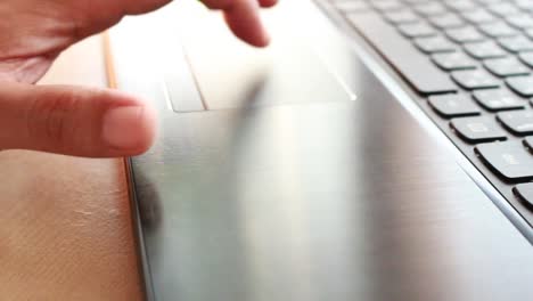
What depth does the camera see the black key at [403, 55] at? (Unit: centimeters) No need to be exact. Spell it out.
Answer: forty-seven centimetres
